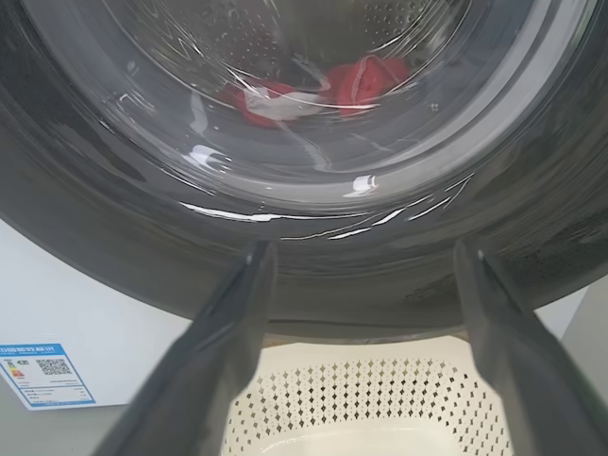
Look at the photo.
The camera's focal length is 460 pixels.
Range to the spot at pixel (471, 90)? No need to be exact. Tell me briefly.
32 centimeters or so.
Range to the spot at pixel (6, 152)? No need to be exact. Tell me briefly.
30 centimeters or so.
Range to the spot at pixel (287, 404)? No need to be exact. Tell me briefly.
51 centimeters or so.
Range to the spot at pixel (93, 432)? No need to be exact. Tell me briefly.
55 centimeters or so.
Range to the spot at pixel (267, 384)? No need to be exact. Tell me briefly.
48 centimeters or so.
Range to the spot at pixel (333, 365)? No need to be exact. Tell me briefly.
49 centimeters or so.
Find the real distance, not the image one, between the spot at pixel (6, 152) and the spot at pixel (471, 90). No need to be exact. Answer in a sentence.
It comes to 31 centimeters.
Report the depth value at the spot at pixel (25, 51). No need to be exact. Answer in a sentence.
The depth is 29 centimeters.
